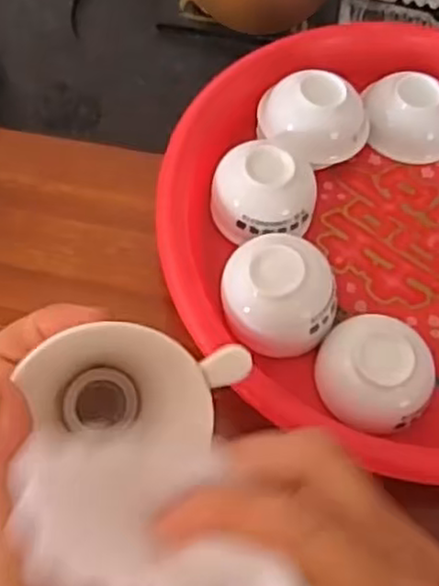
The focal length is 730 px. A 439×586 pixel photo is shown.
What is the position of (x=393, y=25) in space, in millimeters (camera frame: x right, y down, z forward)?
(104, -160, 422)

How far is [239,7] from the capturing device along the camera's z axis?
0.44 meters

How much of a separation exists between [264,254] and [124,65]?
181 millimetres

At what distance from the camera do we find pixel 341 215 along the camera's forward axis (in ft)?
1.28

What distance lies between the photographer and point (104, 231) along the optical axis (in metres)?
0.38

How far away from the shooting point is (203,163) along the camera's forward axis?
382 millimetres

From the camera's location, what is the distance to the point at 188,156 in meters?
0.37

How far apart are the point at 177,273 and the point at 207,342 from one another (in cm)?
3.6

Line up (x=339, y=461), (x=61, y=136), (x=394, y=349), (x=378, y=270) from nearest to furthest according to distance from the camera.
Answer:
(x=339, y=461), (x=394, y=349), (x=378, y=270), (x=61, y=136)

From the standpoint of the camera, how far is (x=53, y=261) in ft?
1.23

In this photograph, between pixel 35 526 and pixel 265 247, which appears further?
pixel 265 247

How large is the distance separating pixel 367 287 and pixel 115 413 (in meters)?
0.16

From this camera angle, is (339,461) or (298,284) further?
(298,284)

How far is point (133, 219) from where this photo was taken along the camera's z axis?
15.22 inches

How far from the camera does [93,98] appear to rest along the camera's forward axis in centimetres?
42.6

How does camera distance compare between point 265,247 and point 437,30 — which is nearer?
point 265,247

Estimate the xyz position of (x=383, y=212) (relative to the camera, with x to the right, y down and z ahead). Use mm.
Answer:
(88, -44, 391)

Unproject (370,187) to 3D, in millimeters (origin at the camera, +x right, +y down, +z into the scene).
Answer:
(83, -58, 398)

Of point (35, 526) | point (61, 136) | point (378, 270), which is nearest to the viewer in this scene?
point (35, 526)

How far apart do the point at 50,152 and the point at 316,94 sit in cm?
15.1

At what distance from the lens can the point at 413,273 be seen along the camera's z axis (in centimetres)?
37.5

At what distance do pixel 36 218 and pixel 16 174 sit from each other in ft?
0.10

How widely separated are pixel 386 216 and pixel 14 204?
0.20 meters
